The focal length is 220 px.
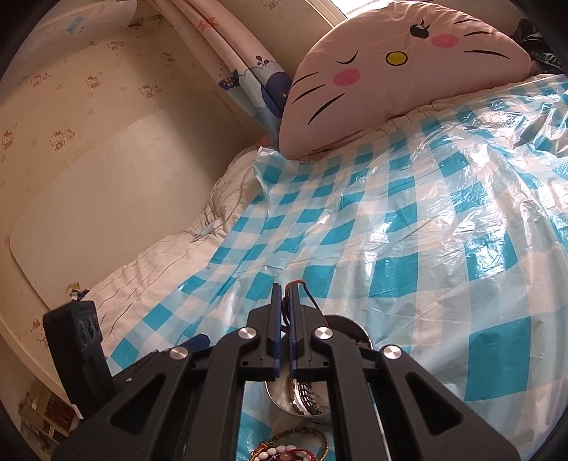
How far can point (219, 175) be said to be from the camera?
39.15 inches

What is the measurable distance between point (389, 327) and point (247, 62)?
1.034 meters

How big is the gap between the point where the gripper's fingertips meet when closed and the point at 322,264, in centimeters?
18.7

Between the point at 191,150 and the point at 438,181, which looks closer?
the point at 438,181

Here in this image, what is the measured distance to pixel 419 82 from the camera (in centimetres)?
44.3

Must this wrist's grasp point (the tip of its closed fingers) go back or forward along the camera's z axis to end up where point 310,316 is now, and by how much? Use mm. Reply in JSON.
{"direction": "back", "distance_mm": 36}

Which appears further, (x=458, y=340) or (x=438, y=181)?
(x=438, y=181)

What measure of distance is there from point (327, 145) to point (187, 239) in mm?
602

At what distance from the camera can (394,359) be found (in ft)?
0.199

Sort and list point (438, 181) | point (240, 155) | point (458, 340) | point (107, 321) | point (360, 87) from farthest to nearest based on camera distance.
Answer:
point (240, 155) → point (360, 87) → point (107, 321) → point (438, 181) → point (458, 340)

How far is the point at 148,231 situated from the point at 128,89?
75.4 centimetres

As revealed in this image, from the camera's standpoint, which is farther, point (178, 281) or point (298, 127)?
point (298, 127)

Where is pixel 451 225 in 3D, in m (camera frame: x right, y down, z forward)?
(0.199, -0.016, 0.207)

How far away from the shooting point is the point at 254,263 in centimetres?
44.9

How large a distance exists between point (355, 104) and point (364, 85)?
0.264 ft

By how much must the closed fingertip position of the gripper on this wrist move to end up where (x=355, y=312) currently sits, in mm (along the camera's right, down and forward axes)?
(76, 45, 91)

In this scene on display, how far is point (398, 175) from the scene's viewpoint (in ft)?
1.284

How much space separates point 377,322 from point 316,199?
1.320 feet

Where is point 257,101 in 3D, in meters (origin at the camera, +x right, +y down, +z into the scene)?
(-0.116, -0.570, 0.776)

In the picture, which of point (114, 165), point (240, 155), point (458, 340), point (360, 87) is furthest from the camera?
point (240, 155)

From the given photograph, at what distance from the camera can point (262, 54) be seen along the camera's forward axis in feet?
2.355

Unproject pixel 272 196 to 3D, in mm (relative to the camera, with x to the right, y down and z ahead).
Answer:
(-38, -127, 663)

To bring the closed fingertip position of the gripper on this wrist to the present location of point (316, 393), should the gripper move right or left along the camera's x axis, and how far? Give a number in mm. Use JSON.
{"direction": "right", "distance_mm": 27}

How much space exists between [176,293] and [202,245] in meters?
0.204

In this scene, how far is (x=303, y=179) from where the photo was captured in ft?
2.276

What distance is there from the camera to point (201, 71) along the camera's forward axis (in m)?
0.985

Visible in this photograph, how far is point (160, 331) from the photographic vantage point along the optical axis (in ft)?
1.101
